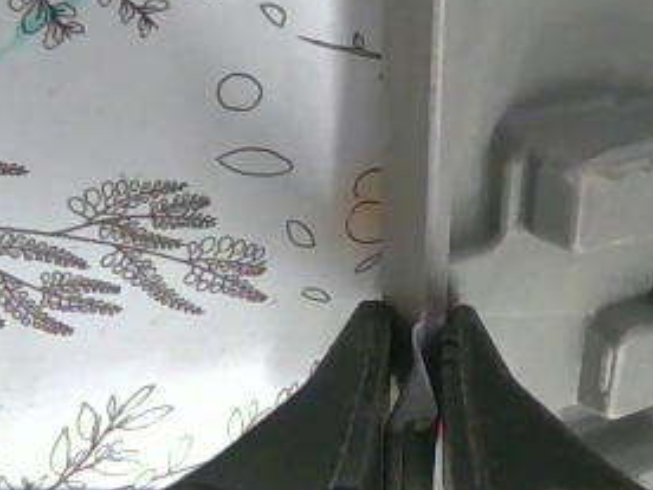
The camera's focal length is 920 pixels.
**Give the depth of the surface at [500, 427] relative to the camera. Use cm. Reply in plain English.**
Roughly 9.3 centimeters from the viewpoint.

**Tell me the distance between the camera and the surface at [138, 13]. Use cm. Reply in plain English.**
Approximately 11.8 centimeters.

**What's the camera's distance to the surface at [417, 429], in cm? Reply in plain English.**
Roughly 13.7 centimeters from the viewpoint.

